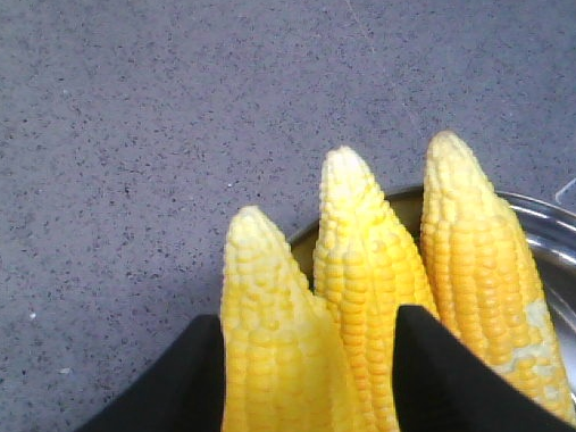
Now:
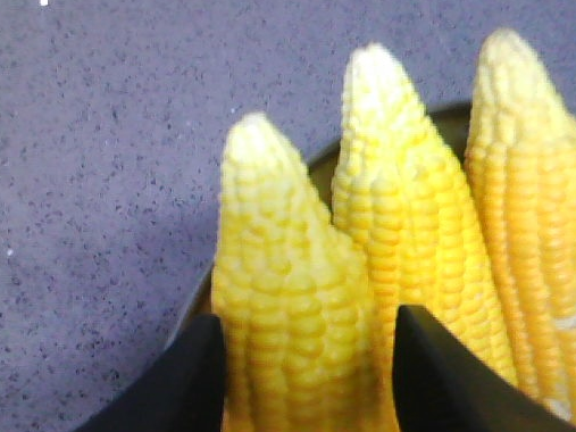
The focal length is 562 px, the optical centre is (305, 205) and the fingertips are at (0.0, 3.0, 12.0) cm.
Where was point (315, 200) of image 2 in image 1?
[296, 272]
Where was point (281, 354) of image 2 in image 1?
[272, 393]
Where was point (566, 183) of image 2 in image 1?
[496, 253]
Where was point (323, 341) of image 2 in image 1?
[304, 382]
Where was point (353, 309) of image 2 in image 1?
[326, 357]
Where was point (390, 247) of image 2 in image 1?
[358, 306]
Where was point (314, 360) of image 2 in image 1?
[297, 397]
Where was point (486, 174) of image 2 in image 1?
[436, 246]
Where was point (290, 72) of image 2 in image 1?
[280, 150]
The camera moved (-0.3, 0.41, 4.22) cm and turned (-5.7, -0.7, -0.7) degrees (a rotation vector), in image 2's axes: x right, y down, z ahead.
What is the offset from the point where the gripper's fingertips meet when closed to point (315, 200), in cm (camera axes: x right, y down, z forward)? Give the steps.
Match in image 1: (296, 272)
Lens distortion: small
Without the rotation = (296, 272) rotated by (5.7, 0.7, 0.7) degrees = (302, 216)
Parallax in y = 216 - 200 = 16 px
Pixels from centre = 216 - 205 = 11 px
Depth = (focal length * move down - pixels from centre * move ahead) / parallax = (562 * 0.41 - 11 * 4.22) / 16 = (230.42 - 46.42) / 16 = 184 / 16 = 11.5 cm
Right of the camera = (x - centre x) * depth / focal length = (315 - 305) * 11.5 / 562 = 0.2 cm
Down from the camera = (y - centre y) * depth / focal length = (200 - 205) * 11.5 / 562 = -0.1 cm
From the fingertips = (right, down, depth) - fingertips = (0.2, -0.1, 11.5) - (0.0, 3.0, 12.0) = (0.2, -3.1, -0.5) cm
Between the fingers? no
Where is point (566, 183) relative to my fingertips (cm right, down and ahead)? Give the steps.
Match in image 1: (496, 253)
Lens distortion: small
Without the rotation = (496, 253) rotated by (5.7, 0.7, 0.7) degrees = (503, 199)
Parallax in x = 503 - 566 = -63 px
Pixels from centre = 503 - 305 = 198 px
Depth = (focal length * move right - pixels from centre * move ahead) / parallax = (562 * (-0.3) - 198 * 4.22) / (-63) = (-168.6 - 835.56) / (-63) = -1004.16 / (-63) = 15.9 cm
Right of the camera = (x - centre x) * depth / focal length = (566 - 305) * 15.9 / 562 = 7.4 cm
Down from the camera = (y - centre y) * depth / focal length = (183 - 205) * 15.9 / 562 = -0.6 cm
From the fingertips = (right, down, depth) - fingertips = (7.4, -0.6, 15.9) - (0.0, 3.0, 12.0) = (7.4, -3.6, 3.9) cm
Between the fingers? no
